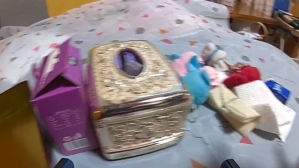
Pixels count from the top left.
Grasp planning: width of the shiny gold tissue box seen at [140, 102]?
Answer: 11.0 centimeters wide.
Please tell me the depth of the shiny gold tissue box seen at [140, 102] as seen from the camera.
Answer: It's about 18.6 centimeters away.
